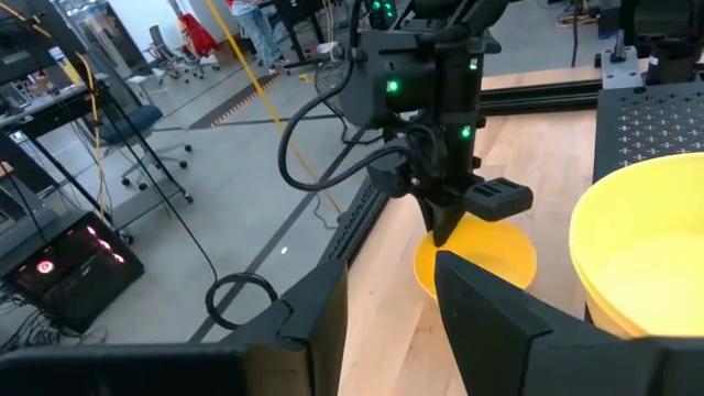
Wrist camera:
### What forward distance along the gripper's axis separates the fingertips from the yellow bowl at (636, 227), in centimetres? Round it.
5 cm ahead.

### Would you need to slide right to line up with the yellow bowl at (636, 227)?
Yes.

